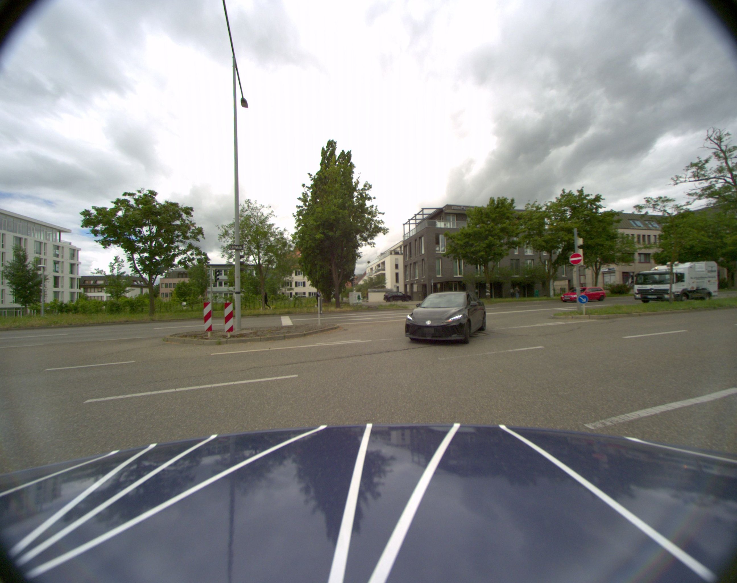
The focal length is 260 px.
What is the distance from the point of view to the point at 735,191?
1691 cm

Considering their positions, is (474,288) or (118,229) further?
(474,288)

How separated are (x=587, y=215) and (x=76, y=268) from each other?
339ft

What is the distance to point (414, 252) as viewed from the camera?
41.1m

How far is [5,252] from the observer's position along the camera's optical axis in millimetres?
49038

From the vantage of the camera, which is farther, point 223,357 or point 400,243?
point 400,243

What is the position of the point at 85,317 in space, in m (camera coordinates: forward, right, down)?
(16.92, -18.63, 1.52)

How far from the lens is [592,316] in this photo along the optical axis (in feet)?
38.6

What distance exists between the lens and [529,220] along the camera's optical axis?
30022 mm

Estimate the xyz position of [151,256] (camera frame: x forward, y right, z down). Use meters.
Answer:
(16.71, -14.11, -2.47)

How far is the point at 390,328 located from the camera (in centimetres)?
1079

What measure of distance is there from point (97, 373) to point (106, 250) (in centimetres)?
1805

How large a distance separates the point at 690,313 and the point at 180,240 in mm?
30729

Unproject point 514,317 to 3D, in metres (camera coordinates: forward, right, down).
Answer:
(14.11, 7.86, 1.25)

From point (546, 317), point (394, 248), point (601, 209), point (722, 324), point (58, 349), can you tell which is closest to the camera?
point (58, 349)

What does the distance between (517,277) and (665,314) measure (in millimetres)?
25865

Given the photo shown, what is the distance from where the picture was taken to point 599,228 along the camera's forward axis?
2660cm

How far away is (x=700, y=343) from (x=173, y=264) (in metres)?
25.8

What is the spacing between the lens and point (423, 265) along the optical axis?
38169 millimetres

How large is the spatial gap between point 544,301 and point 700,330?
1874 cm

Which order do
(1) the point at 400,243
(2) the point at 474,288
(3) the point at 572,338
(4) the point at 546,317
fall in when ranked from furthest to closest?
(1) the point at 400,243 → (2) the point at 474,288 → (4) the point at 546,317 → (3) the point at 572,338

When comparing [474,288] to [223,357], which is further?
[474,288]

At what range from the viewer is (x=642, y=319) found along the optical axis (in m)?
11.7
